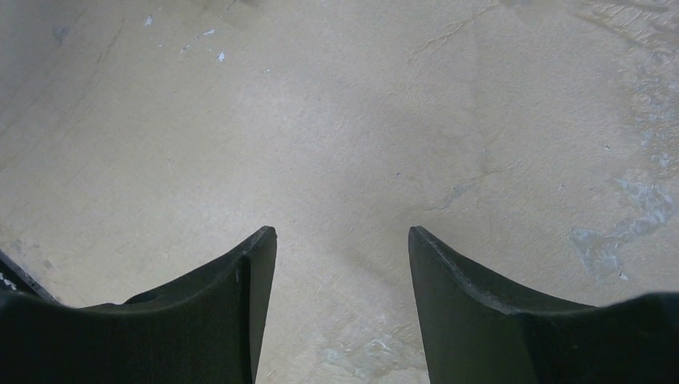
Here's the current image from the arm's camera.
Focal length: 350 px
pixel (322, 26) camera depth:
0.231 m
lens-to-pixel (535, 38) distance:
0.202 m
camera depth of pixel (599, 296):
0.190 m
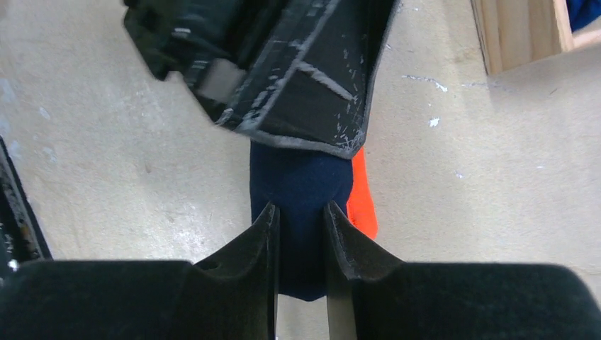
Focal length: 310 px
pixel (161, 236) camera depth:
0.172 m
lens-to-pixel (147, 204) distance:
0.170 m
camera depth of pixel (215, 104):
0.073 m
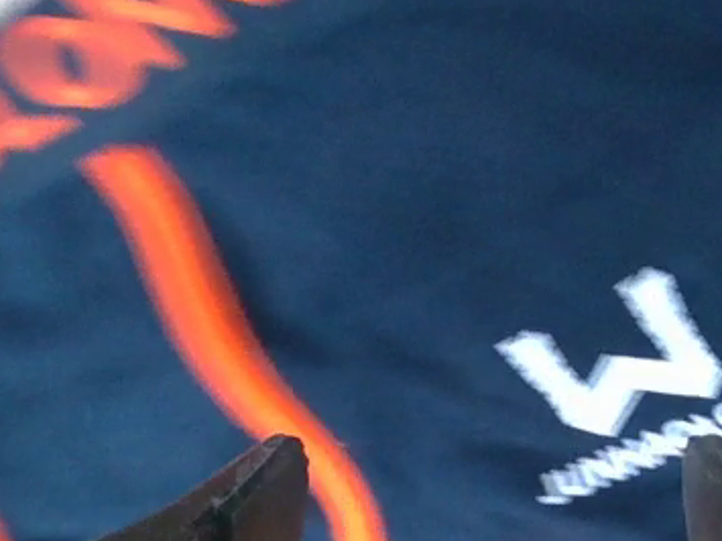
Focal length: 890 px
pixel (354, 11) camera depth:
0.155 m
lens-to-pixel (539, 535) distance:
0.189 m
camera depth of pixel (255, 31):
0.163 m
